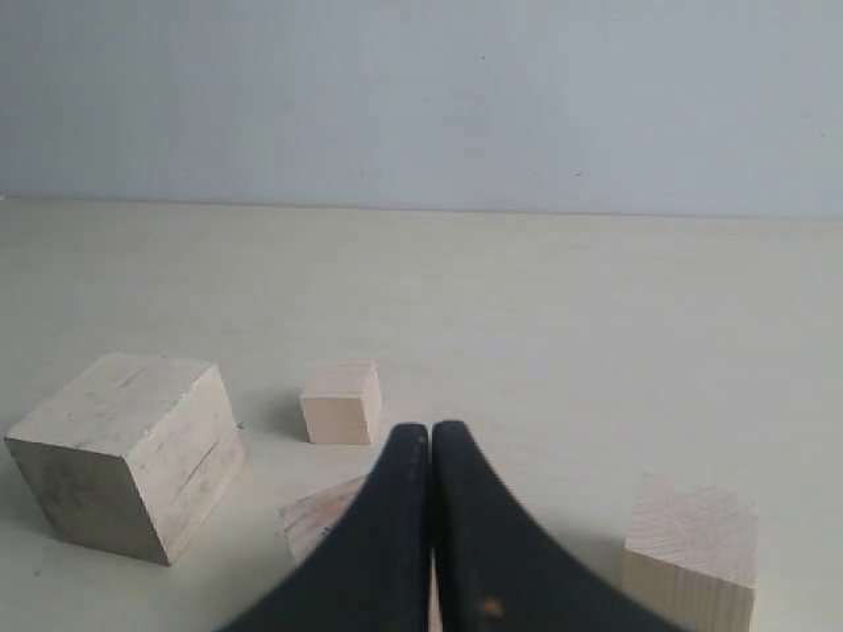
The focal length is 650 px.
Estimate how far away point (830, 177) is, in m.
0.603
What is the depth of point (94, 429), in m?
0.330
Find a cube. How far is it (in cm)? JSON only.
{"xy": [129, 454], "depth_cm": 31.4}
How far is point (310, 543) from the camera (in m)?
0.273
